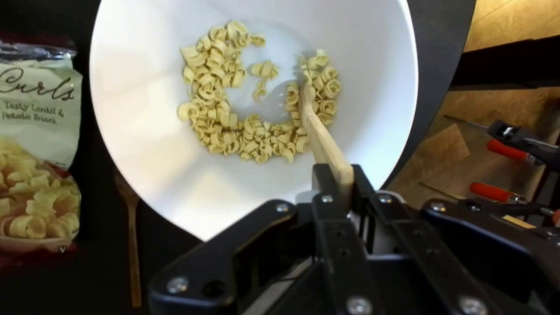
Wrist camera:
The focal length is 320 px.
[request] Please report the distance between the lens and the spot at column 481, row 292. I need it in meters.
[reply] 0.073 meters
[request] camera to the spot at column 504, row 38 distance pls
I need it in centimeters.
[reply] 122.8 centimeters
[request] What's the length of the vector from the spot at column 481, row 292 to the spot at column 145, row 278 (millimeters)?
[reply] 485 millimeters
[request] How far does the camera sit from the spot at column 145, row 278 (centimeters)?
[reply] 46.6 centimeters
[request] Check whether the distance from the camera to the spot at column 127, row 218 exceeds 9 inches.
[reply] yes
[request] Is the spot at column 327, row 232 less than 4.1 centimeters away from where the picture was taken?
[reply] no
